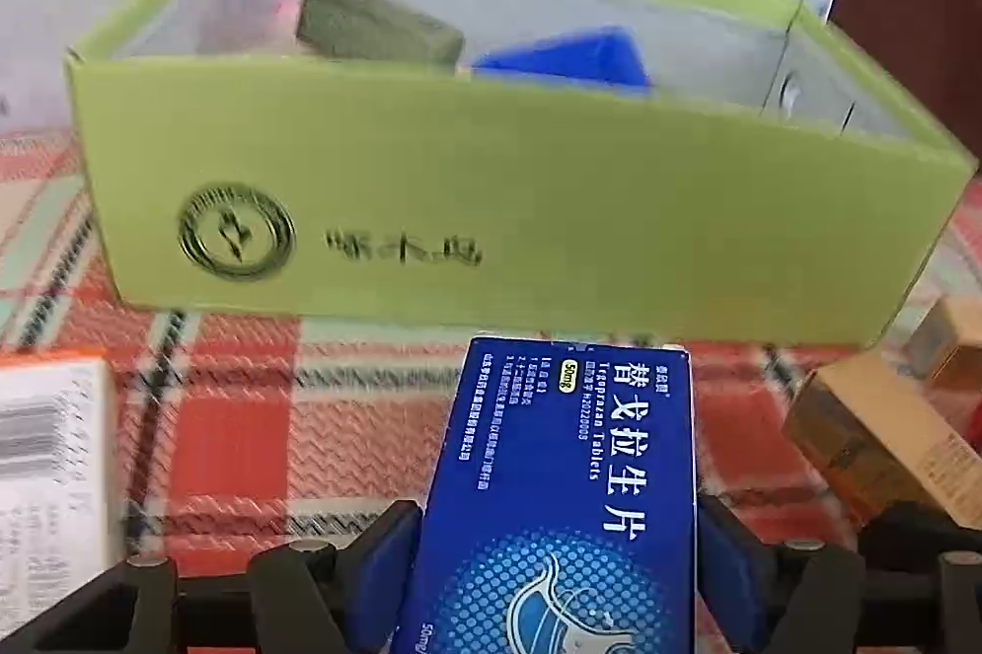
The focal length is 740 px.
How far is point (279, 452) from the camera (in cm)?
18.7
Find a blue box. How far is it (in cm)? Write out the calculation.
Position in the image: (566, 536)
Edge pixels: (421, 530), (694, 540)
Apparent size = sqrt((694 - 421)^2 + (540 - 530)^2) = 273 px
Physical size: about 5.2 cm
Depth = focal length * physical size / apparent size = 740 * 5.2 / 273 = 14.1 cm
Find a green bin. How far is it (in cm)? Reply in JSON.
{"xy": [525, 218], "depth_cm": 20.7}
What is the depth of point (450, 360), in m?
0.224
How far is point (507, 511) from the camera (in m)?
0.138
